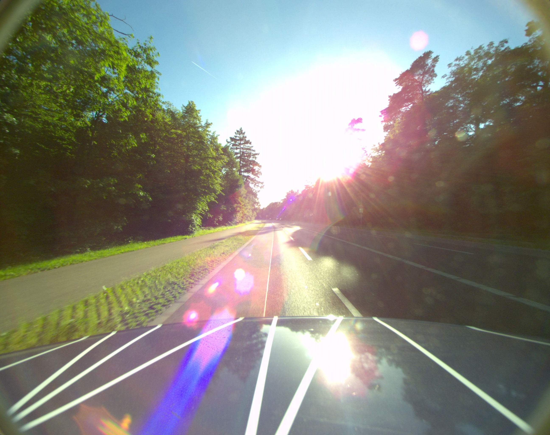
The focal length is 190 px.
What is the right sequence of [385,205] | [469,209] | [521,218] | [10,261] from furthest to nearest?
[385,205], [469,209], [521,218], [10,261]

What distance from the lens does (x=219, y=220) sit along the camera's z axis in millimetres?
31386

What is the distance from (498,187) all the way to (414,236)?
652 cm

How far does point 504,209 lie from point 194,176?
22183 millimetres

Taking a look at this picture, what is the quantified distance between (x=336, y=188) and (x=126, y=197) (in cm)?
4619

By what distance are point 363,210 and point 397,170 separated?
11.8 metres

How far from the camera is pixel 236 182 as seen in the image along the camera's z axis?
30.4 m

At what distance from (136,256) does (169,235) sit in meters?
8.21

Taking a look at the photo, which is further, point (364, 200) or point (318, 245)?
point (364, 200)

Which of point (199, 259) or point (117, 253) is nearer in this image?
point (199, 259)

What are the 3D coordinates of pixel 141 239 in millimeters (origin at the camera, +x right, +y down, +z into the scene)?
(-9221, 1349, 13181)

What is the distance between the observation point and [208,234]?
64.9 feet

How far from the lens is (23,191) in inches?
306

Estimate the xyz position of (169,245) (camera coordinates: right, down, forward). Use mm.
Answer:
(-6739, 1629, 12215)

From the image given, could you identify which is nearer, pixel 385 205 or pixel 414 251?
pixel 414 251

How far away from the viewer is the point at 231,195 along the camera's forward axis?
30130 mm

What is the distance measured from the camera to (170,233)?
677 inches

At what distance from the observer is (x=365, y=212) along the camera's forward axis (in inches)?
1352

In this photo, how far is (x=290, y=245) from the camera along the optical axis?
11.5 metres

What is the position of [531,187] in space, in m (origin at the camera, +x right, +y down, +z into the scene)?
(16.39, -2.07, 12.42)

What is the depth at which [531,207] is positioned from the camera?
12106 mm

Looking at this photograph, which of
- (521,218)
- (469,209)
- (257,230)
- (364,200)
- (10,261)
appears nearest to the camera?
(10,261)

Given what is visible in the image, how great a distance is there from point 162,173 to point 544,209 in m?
24.6
